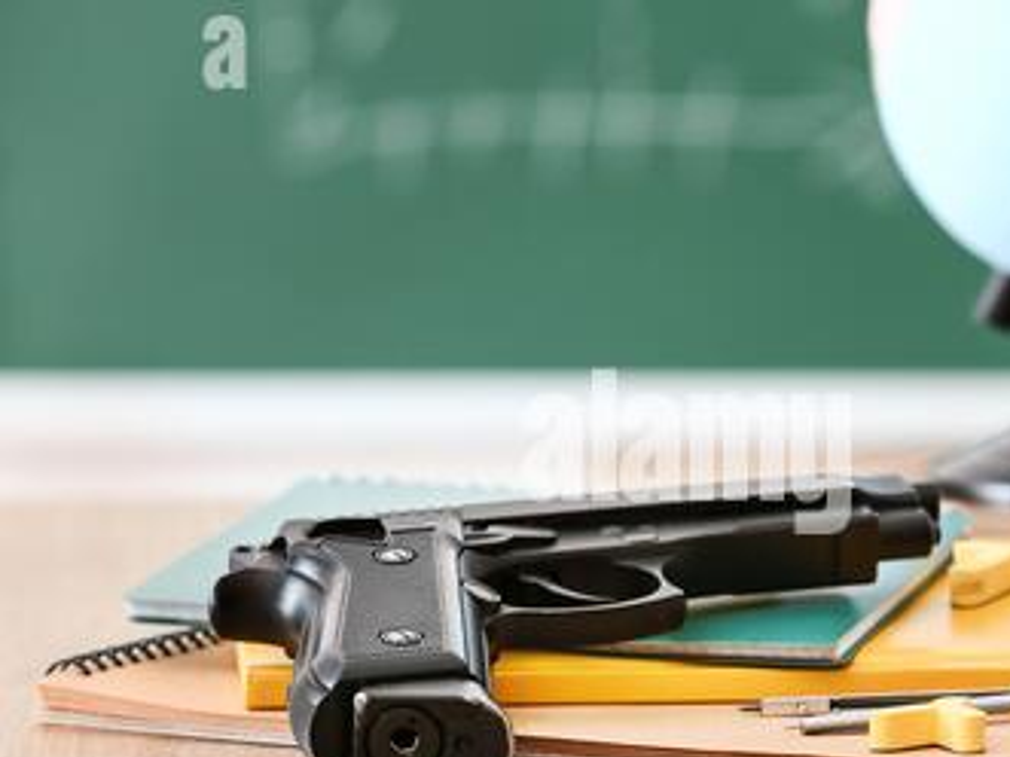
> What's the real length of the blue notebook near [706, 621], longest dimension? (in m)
0.214 meters
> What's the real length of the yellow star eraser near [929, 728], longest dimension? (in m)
0.029 meters
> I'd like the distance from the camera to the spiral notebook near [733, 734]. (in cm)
108.5 centimeters
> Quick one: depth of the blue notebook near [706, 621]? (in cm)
115.7 centimeters
